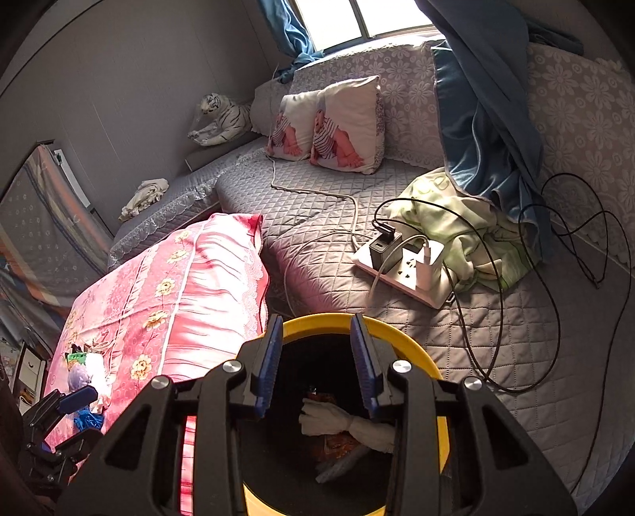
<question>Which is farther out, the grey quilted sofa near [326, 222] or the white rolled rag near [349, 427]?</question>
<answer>grey quilted sofa</answer>
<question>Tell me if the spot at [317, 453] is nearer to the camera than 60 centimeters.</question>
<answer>yes</answer>
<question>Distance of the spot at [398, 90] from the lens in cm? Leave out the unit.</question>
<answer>70.2</answer>
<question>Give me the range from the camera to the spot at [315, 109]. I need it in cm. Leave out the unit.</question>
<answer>100.7</answer>
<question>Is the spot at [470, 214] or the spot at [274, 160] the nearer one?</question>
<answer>spot at [470, 214]</answer>
